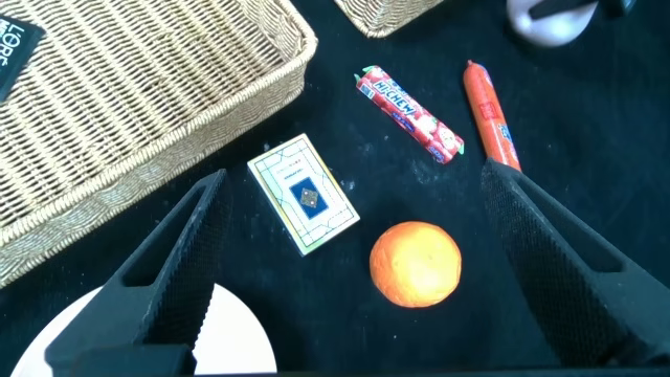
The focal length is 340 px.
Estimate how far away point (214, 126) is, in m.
0.265
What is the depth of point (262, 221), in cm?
30.1
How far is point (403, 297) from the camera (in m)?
0.259
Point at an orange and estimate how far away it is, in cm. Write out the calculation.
Pixel: (415, 257)
Opposite edges: (370, 264), (461, 264)
Size in the image = 461 - 370 = 91 px
Real size: about 7.1 cm
Depth = focal length * real size / size in the image = 340 * 7.1 / 91 = 26.5 cm
